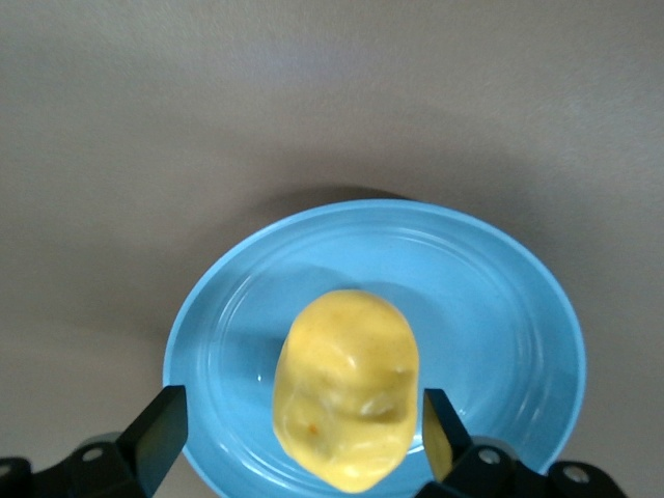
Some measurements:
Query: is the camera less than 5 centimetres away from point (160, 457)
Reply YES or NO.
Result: NO
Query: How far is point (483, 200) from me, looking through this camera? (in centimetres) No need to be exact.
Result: approx. 18 centimetres
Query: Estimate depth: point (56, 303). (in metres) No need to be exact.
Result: approx. 0.20 metres
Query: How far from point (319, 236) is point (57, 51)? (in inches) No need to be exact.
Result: approx. 5 inches
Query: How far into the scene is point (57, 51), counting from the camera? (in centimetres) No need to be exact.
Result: approx. 16 centimetres
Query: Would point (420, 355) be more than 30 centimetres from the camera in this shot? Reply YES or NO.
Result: NO
